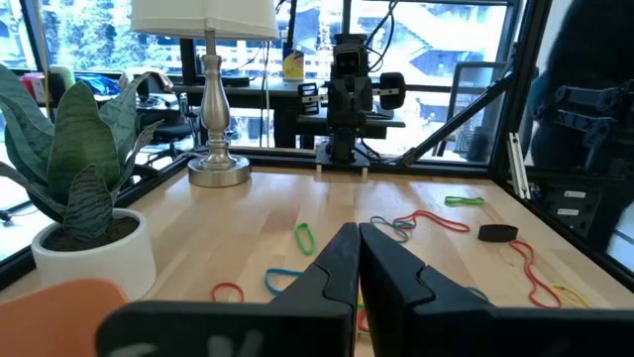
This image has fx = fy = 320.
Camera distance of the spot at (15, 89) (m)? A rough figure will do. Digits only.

0.28

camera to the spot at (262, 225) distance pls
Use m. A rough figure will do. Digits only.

0.50

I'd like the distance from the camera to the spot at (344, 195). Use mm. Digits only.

618

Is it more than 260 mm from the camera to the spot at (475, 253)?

Yes

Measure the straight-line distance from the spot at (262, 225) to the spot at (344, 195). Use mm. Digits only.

187

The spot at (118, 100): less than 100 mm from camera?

No

